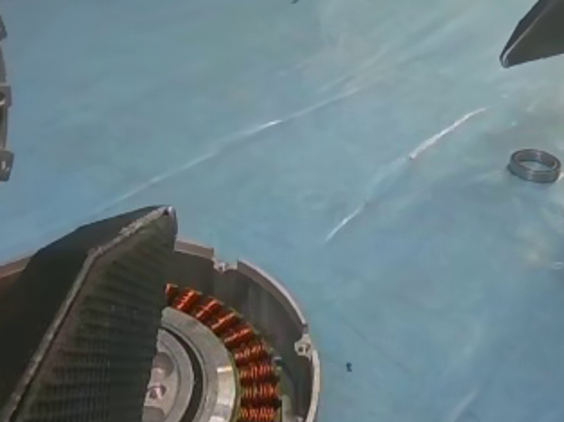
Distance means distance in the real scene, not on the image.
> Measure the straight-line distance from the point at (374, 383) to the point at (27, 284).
Roughly 13.0 centimetres.
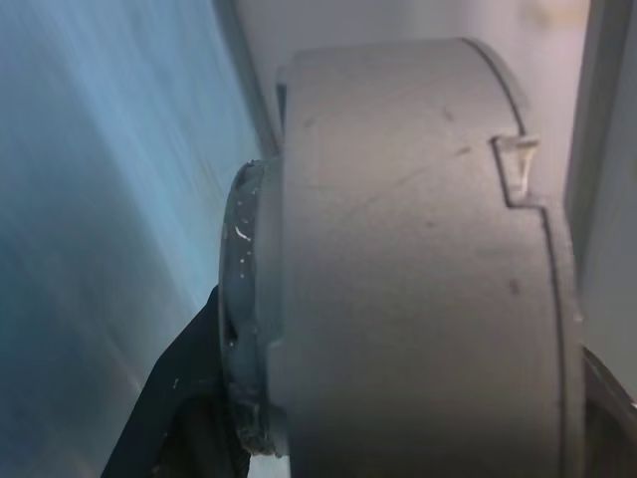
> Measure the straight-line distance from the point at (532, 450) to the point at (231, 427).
Roughly 4.7 centimetres.
